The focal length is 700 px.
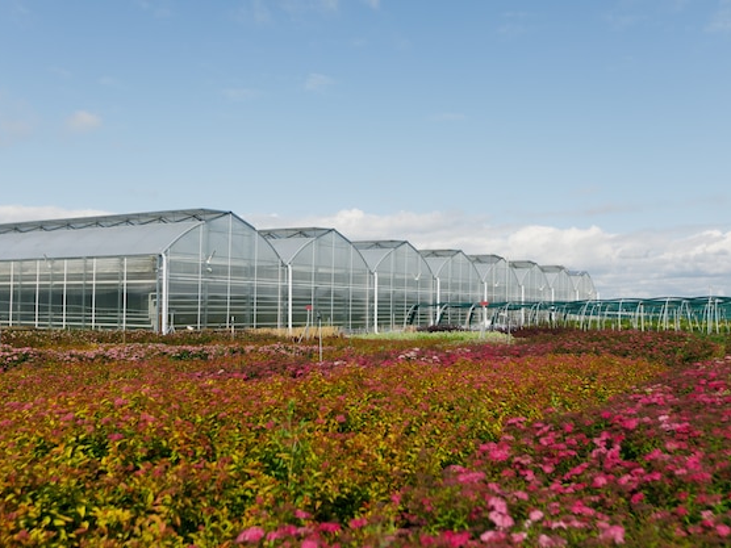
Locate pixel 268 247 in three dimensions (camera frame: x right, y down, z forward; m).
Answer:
(-4.73, -1.28, 34.12)

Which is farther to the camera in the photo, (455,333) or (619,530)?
(455,333)

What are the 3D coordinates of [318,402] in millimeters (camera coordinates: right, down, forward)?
(-575, 1587, 8606)

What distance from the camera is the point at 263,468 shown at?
6.48 meters

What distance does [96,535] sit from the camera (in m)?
5.12

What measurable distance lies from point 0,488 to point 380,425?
407 cm

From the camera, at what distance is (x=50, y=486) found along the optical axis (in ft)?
18.1

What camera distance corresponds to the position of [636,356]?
17.8 metres

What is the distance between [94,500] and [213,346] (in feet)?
45.7

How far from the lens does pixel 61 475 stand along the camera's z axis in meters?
5.62

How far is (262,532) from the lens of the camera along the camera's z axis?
4.99 metres

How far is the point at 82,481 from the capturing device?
576 cm

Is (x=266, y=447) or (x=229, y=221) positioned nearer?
(x=266, y=447)

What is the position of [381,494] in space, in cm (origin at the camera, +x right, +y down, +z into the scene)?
(15, 203, 643)

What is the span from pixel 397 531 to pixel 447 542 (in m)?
0.56

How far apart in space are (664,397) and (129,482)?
6728mm

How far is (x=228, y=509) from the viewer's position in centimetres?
577

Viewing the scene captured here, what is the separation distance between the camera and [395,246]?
45774 millimetres

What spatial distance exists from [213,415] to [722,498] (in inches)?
191

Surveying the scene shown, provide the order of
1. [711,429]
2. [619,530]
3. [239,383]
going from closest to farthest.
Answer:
1. [619,530]
2. [711,429]
3. [239,383]

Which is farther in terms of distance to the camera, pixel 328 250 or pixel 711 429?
pixel 328 250

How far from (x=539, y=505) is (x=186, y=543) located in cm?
280

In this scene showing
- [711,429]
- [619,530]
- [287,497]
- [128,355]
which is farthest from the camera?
[128,355]
